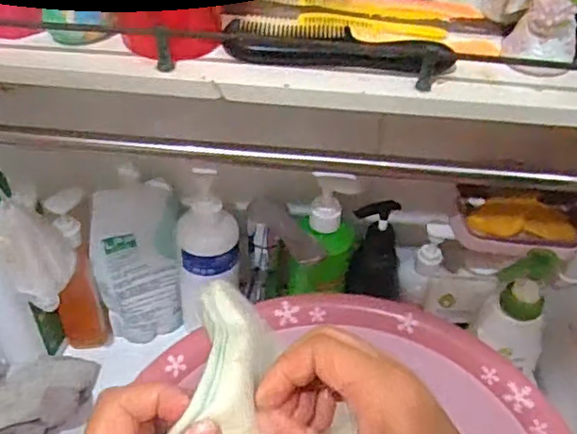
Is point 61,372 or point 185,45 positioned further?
point 61,372

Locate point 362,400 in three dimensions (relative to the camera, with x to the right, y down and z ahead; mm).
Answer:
(33, 81, 269)

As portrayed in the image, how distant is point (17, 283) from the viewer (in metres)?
0.540

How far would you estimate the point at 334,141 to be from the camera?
0.631m

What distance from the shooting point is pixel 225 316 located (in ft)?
1.153

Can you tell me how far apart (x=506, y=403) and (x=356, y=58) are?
311 millimetres

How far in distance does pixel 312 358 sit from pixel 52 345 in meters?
0.481

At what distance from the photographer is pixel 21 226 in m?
0.537

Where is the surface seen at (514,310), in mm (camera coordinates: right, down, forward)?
(206, 86, 561)

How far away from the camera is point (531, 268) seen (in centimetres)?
53.7

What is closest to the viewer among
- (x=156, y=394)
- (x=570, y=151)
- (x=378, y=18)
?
(x=156, y=394)

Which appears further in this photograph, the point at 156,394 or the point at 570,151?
the point at 570,151

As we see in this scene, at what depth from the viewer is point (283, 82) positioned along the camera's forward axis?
0.448 meters

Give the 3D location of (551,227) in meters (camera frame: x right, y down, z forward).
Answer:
(0.259, 0.011, 0.604)

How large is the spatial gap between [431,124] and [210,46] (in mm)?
249

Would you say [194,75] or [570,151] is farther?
[570,151]

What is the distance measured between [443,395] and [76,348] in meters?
0.418

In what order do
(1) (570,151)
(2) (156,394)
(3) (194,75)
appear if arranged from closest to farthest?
(2) (156,394) → (3) (194,75) → (1) (570,151)

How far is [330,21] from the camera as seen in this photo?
0.497m

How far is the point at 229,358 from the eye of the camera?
0.301m

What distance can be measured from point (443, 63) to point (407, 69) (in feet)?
0.091

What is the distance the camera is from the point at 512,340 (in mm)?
570

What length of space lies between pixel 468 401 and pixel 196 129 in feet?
1.224
